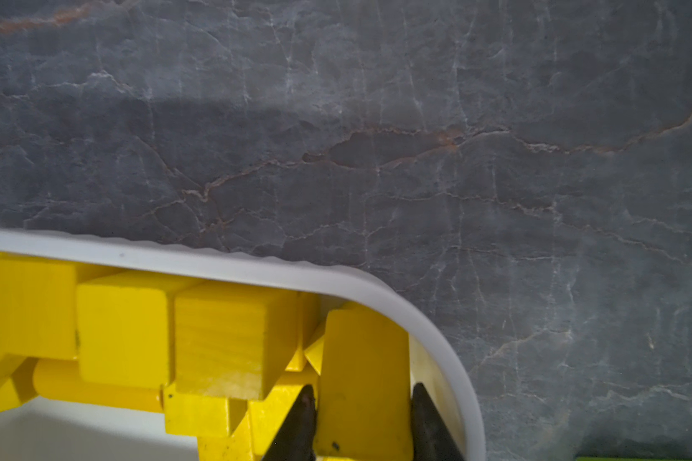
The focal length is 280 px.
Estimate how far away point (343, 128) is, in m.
0.14
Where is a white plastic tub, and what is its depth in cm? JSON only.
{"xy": [51, 449], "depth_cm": 16.2}
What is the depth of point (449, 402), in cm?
8.2
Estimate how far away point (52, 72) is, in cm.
14.3
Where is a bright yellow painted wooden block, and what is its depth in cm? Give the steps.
Pixel: (362, 408)
Opposite edges: (320, 383), (410, 385)
Apparent size = √((410 − 320)² + (385 − 383)²) = 90 px
True size ≈ 2.7 cm
Depth = focal length × true size ÷ apparent size = 280 × 2.7 ÷ 90 = 8.4 cm
